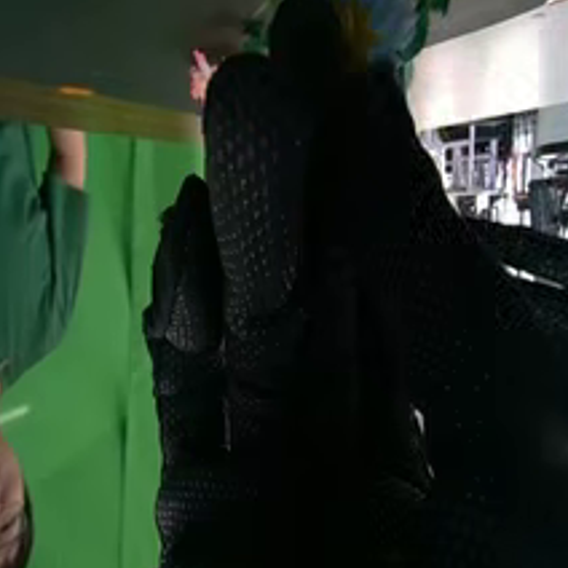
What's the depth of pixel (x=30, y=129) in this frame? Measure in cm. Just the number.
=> 65.3
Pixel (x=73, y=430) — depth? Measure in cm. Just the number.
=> 118.4
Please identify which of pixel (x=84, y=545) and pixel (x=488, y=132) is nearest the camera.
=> pixel (x=84, y=545)
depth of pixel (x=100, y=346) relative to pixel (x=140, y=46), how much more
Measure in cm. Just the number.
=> 106.3
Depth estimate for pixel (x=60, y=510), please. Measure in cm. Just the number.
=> 116.3
